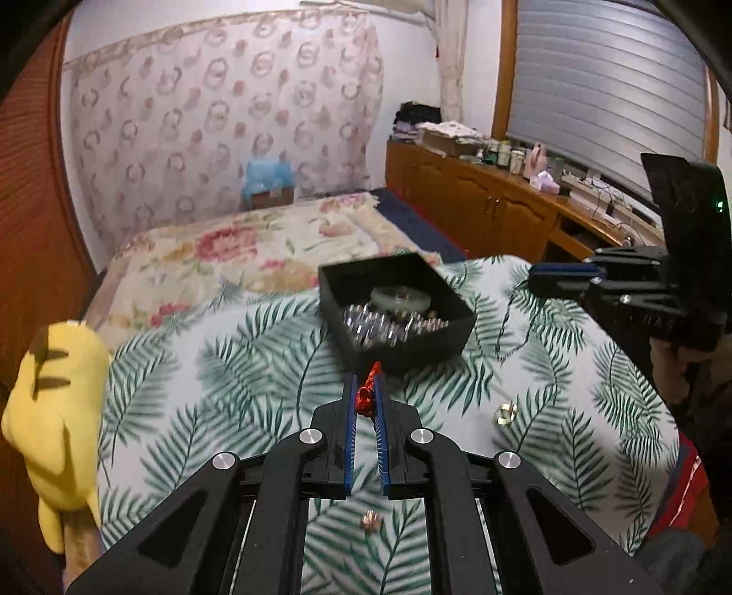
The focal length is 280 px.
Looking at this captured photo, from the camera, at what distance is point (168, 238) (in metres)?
1.009

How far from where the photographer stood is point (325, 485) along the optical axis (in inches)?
2.58

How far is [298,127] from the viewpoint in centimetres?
167.0

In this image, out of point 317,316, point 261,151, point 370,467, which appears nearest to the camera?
point 370,467

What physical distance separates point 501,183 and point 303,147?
1.384 metres

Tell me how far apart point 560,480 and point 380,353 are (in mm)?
217

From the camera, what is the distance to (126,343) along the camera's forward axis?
26.5cm

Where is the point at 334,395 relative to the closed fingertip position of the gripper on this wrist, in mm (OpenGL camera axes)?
(-30, -43, -121)

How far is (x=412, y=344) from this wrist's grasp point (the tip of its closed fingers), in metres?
0.120

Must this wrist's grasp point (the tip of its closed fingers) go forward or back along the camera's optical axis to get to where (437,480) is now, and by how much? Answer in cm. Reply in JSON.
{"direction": "back", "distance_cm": 7.0}

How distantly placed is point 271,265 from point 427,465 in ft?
3.023

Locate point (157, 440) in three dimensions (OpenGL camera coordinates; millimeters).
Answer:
(-196, -121, -190)

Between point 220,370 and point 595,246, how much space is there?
4.856 ft

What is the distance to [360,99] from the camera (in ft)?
5.480

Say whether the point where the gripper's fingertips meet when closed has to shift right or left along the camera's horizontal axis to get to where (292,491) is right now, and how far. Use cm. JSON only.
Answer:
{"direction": "left", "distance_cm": 1.8}

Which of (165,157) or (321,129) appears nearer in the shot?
(165,157)

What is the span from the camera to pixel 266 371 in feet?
0.871

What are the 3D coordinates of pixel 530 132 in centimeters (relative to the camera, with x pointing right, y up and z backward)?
(109.9, 120.3, -136.6)

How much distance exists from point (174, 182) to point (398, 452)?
2.132 metres

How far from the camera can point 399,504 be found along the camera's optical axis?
0.179 meters

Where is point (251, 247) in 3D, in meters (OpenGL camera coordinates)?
(-0.442, 0.247, -1.005)

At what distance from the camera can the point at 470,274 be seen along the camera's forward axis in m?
0.415

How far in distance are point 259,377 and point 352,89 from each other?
85.33 inches

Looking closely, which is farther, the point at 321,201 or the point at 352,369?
the point at 321,201

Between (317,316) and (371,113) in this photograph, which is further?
(371,113)

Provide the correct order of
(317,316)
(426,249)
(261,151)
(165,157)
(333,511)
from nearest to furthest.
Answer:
(333,511) < (317,316) < (426,249) < (165,157) < (261,151)

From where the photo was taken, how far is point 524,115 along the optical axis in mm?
1345
